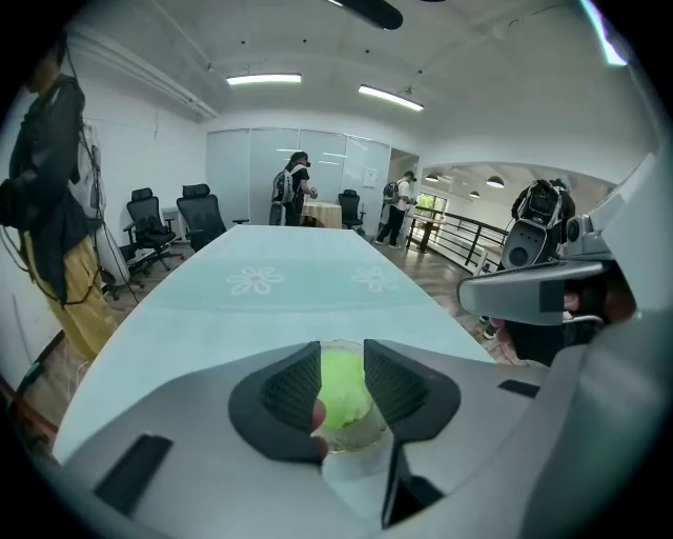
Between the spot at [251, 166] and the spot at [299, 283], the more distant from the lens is the spot at [251, 166].
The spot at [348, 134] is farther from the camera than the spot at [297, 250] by 79.2 inches.
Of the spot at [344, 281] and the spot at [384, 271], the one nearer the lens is the spot at [344, 281].
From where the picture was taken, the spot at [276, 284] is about 16.9 inches away.
